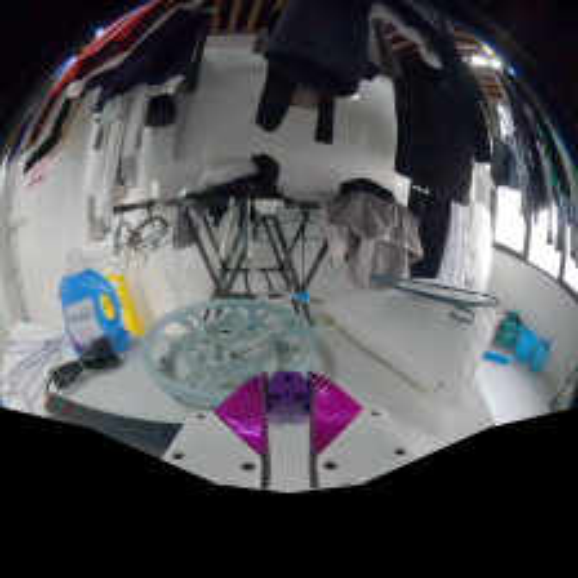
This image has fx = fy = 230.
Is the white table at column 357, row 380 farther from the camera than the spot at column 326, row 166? No
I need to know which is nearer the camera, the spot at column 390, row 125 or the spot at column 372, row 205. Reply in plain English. Between the spot at column 390, row 125 and the spot at column 372, row 205, the one that comes first in depth is the spot at column 372, row 205.
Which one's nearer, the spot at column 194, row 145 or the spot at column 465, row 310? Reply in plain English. Measured from the camera, the closer of the spot at column 194, row 145 and the spot at column 465, row 310 is the spot at column 465, row 310.
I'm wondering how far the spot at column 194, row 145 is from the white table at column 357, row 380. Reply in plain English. The 3D distance between the white table at column 357, row 380 and the spot at column 194, row 145 comes to 1503 mm.
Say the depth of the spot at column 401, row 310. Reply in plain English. The camera's distance to the spot at column 401, row 310 comes out to 395 mm.
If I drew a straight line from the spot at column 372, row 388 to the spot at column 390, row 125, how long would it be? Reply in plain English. Going straight from the spot at column 372, row 388 to the spot at column 390, row 125 covers 2049 mm.
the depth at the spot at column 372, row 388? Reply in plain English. In this image, the depth of the spot at column 372, row 388 is roughly 359 mm.
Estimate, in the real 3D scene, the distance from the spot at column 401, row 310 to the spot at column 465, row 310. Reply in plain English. The direct distance between the spot at column 401, row 310 and the spot at column 465, row 310 works out to 146 mm.
